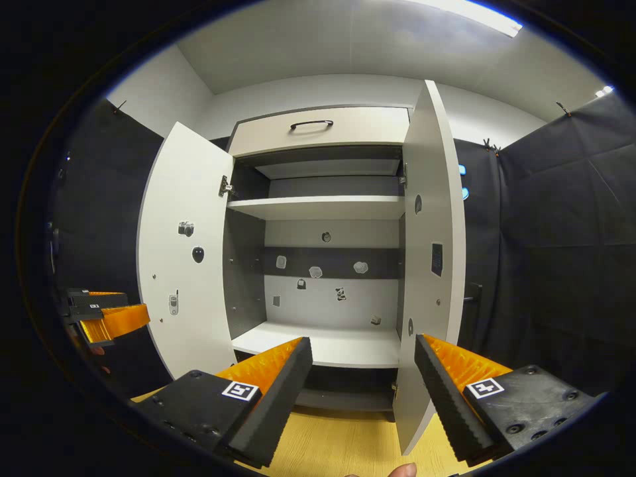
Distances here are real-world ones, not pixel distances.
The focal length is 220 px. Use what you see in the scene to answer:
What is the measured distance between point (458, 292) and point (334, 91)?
1.74 m

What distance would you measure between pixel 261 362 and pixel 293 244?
69.4 centimetres

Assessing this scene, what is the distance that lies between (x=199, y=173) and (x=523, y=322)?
1.36m

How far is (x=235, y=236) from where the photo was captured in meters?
0.61

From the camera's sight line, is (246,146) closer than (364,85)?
Yes

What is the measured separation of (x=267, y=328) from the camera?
69.0 centimetres

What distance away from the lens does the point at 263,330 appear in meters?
0.66

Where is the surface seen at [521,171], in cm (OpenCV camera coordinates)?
(98.8, -40.7, 64.5)

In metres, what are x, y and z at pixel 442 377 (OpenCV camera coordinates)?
(0.057, 0.080, 0.070)

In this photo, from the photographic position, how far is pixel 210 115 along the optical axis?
132.3 centimetres

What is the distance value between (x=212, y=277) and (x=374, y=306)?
1.813ft

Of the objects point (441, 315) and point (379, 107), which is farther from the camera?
point (379, 107)

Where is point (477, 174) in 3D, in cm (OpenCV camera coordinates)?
(85.7, -42.1, 88.0)

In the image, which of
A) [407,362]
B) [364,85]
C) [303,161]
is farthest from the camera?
[364,85]

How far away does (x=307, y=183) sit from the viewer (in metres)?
0.79

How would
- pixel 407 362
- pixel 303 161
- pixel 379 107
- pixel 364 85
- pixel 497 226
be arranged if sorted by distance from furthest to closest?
pixel 364 85 → pixel 497 226 → pixel 303 161 → pixel 379 107 → pixel 407 362

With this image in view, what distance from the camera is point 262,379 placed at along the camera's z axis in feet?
0.29

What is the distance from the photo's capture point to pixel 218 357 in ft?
1.47

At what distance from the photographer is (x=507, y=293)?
0.72m

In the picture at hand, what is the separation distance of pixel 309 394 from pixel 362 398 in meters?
0.18

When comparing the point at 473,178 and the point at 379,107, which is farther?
the point at 473,178

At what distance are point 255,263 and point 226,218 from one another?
0.23 meters

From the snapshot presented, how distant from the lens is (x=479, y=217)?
0.86 m
